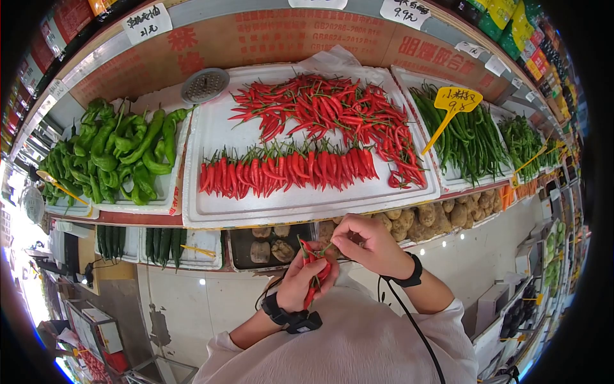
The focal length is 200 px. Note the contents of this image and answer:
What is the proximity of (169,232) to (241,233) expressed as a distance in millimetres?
300

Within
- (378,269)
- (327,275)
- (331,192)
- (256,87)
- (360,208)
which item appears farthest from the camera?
(256,87)

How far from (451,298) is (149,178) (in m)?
0.699

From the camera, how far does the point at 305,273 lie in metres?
0.273

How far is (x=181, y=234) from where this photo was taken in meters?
0.685

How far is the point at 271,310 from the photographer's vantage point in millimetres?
278

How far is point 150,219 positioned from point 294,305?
39.8 cm

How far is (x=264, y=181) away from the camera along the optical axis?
393 millimetres

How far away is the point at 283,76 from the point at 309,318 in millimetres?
602

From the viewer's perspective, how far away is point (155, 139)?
386mm

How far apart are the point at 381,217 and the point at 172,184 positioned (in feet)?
2.030

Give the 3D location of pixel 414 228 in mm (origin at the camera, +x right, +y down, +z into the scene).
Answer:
(478, 193, 676)

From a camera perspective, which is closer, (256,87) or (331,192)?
(331,192)

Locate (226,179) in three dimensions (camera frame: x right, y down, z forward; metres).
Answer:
(-0.141, -0.003, 0.377)

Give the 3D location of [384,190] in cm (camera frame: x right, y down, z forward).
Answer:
(20.1, 2.0, 41.9)

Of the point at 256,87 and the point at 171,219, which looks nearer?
the point at 171,219

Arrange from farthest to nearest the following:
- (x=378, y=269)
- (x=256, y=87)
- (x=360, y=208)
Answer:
(x=256, y=87) → (x=360, y=208) → (x=378, y=269)

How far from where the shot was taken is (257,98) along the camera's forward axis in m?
0.465

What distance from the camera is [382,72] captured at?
0.520 meters

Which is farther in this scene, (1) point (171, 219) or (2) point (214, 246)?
(2) point (214, 246)

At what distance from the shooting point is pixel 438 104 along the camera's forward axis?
26.1cm

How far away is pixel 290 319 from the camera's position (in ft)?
0.909

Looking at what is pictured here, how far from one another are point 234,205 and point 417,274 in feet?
1.209
